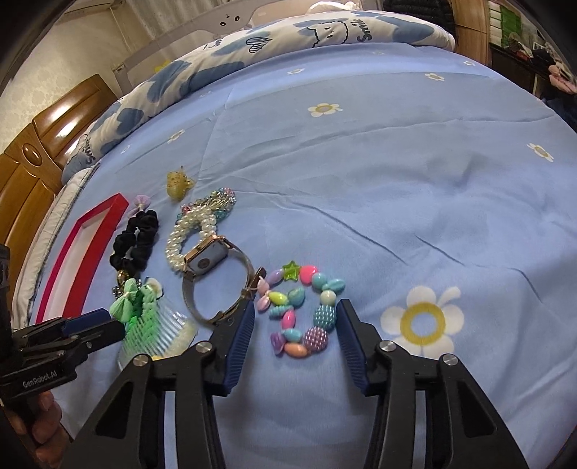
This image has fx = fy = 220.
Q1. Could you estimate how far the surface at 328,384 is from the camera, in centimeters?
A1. It's roughly 9.7 cm from the lens.

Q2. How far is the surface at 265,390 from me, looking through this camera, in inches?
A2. Somewhere near 4.1 in.

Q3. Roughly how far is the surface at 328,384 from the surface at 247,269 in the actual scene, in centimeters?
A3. My estimate is 9.1 cm.

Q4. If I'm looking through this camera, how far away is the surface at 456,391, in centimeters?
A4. Looks like 4.7 cm.

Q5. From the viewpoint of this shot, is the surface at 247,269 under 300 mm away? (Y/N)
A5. Y

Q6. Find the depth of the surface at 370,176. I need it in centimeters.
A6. It's roughly 17.8 cm from the lens.

